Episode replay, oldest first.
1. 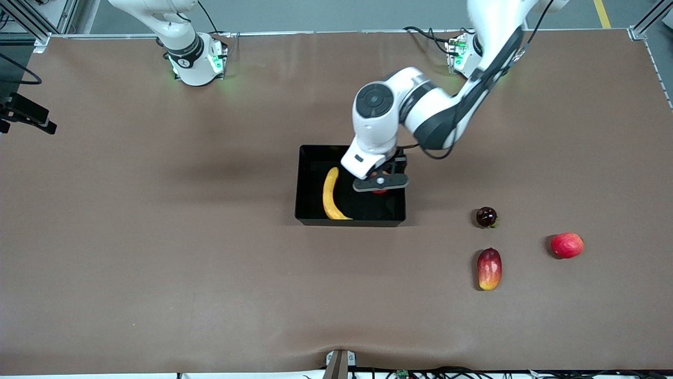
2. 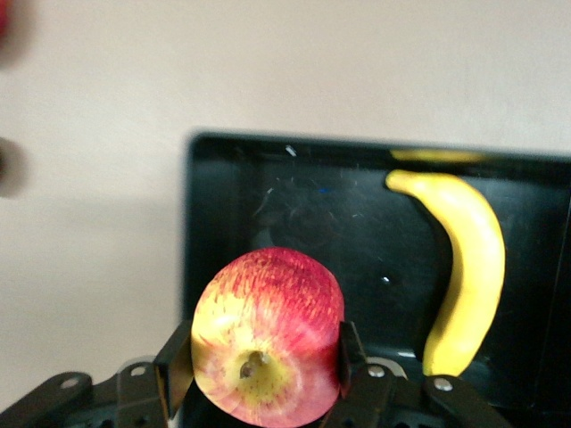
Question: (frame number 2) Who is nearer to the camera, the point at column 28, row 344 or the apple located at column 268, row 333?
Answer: Going with the apple located at column 268, row 333.

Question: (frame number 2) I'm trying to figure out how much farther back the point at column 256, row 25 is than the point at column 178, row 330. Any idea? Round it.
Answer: It's 7 inches deeper.

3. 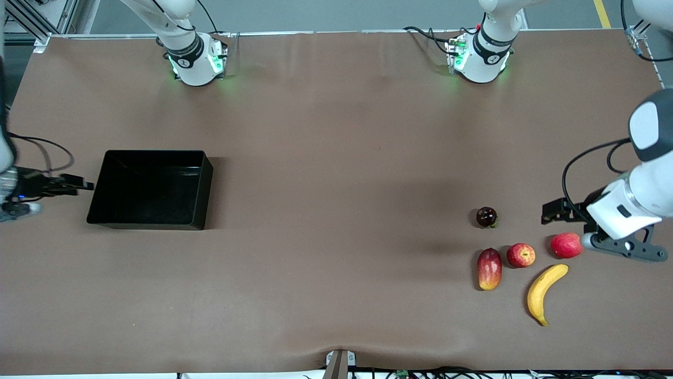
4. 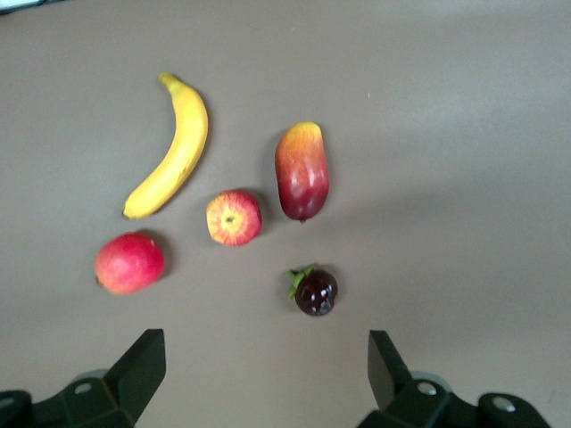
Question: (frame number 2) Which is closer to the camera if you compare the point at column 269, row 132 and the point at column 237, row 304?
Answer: the point at column 237, row 304

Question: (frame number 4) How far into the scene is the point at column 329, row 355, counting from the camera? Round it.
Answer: Around 20 inches.

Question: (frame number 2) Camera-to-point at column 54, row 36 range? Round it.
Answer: 13 inches, roughly.

